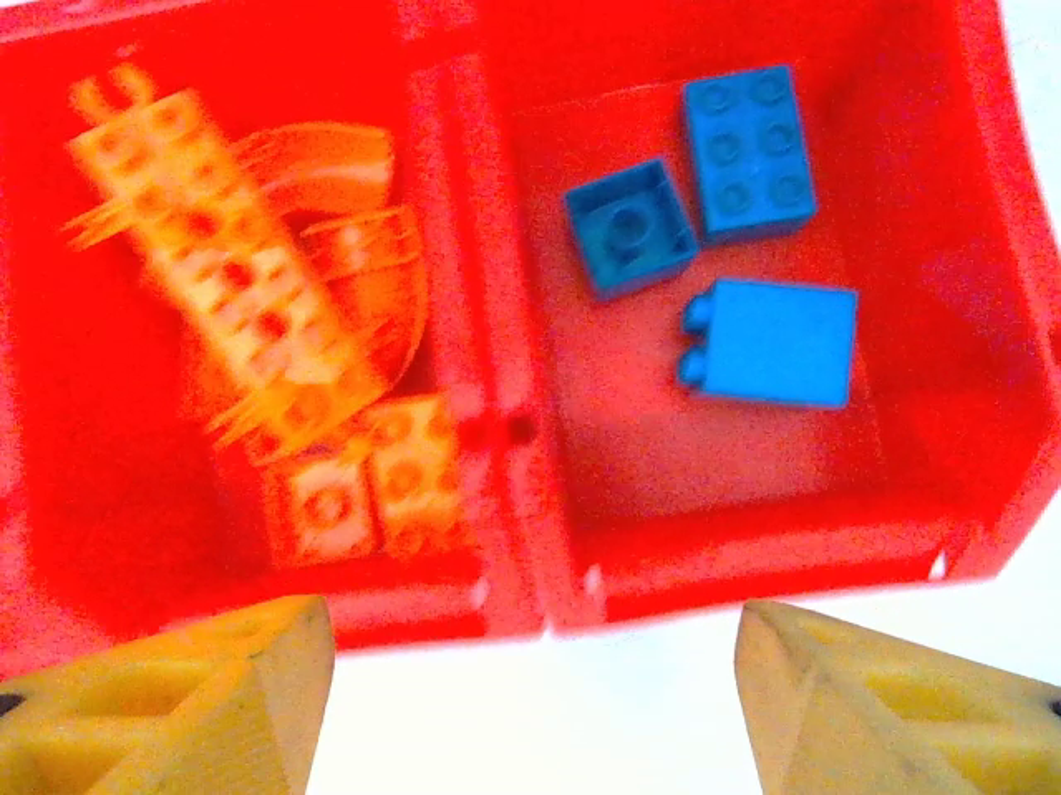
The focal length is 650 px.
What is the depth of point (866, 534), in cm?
16.2
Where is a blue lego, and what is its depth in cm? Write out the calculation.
Location: (741, 116)
Edge pixels: (735, 75), (763, 235)
Size in pixels = sqrt((763 - 735)**2 + (235 - 75)**2) = 162 px
True size ~ 4.9 cm
Depth = focal length * true size / size in pixels = 650 * 4.9 / 162 = 19.7 cm
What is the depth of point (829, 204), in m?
0.21
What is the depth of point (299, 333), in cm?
17.5
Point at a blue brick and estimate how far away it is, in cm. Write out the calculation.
Location: (780, 340)
Edge pixels: (705, 337), (852, 350)
Size in pixels = sqrt((852 - 705)**2 + (350 - 337)**2) = 148 px
True size ~ 3.9 cm
Depth = focal length * true size / size in pixels = 650 * 3.9 / 148 = 17.1 cm
